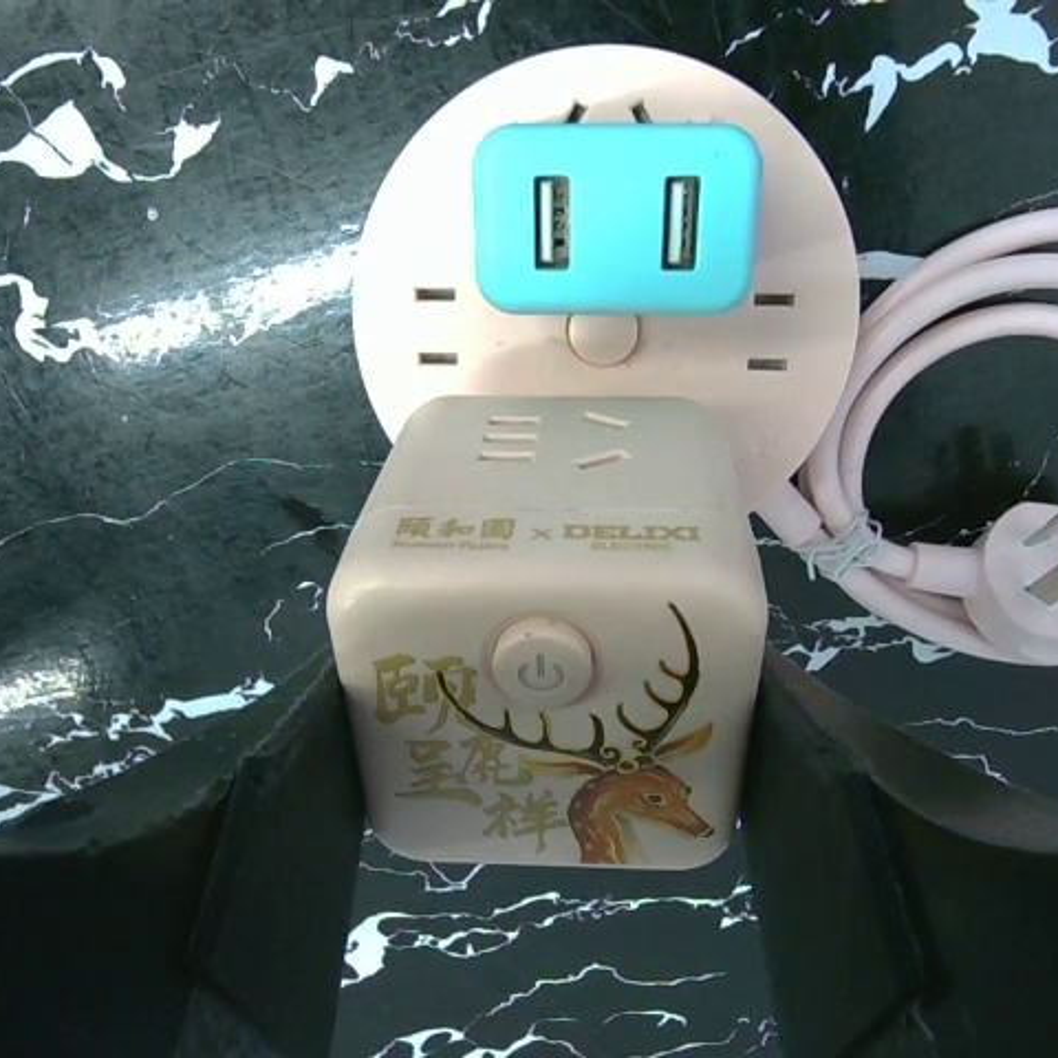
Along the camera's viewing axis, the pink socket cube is 0.11 m out.
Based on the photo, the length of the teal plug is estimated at 0.04 m.
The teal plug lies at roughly 0.12 m from the camera.
